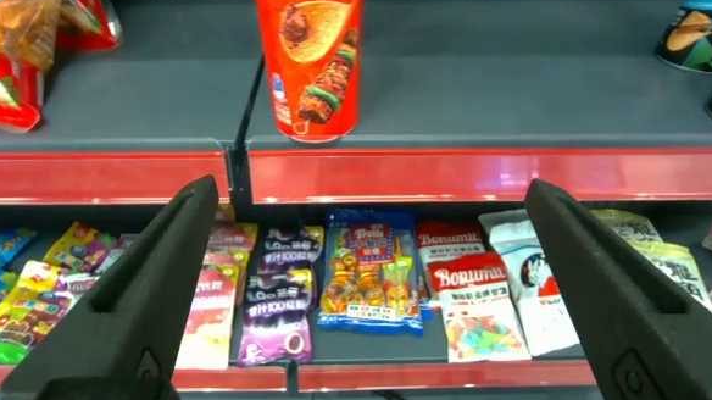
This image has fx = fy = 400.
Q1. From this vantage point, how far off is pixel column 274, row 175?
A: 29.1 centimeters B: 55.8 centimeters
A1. A

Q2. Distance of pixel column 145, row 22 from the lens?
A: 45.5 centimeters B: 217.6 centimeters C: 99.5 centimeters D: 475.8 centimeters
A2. A

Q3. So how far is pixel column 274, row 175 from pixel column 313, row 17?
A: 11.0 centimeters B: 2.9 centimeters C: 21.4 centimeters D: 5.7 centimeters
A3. A

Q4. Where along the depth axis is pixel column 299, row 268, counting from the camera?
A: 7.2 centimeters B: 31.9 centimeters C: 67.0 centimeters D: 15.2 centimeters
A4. C

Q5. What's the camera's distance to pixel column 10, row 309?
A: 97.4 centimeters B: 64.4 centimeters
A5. B

